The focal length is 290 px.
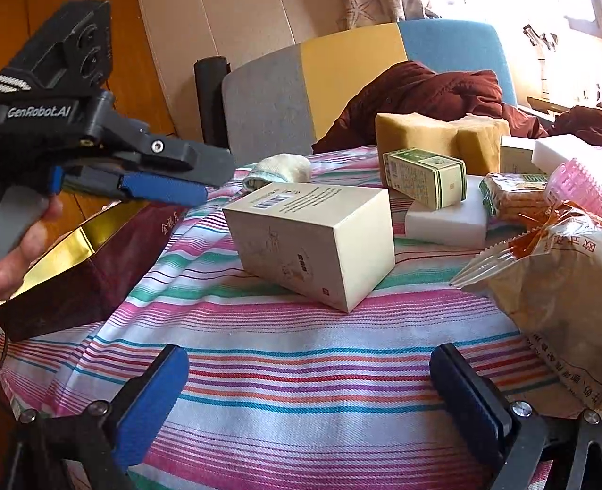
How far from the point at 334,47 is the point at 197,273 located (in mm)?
1009

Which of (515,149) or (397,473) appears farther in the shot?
(515,149)

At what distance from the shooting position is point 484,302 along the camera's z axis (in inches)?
5.01

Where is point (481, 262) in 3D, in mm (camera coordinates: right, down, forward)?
(77, 7, 106)

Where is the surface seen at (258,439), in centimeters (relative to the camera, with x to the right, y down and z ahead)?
(-1.7, 7.5, 9.4)

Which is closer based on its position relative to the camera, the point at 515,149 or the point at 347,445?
the point at 347,445

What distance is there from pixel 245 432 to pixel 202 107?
54.60 inches

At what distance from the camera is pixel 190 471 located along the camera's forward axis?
0.276ft

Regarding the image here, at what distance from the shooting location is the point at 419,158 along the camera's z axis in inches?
7.90

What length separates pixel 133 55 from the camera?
1130 mm

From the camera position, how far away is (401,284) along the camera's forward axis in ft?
0.52

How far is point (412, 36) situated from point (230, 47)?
2.866 ft

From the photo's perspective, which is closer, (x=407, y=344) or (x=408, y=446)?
(x=408, y=446)

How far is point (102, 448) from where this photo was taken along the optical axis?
0.05m

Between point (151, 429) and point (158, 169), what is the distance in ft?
0.34

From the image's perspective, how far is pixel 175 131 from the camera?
149.0 centimetres

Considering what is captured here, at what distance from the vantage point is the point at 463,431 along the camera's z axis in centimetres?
6.8

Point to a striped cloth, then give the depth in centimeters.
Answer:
[310,382], 11.5 centimeters
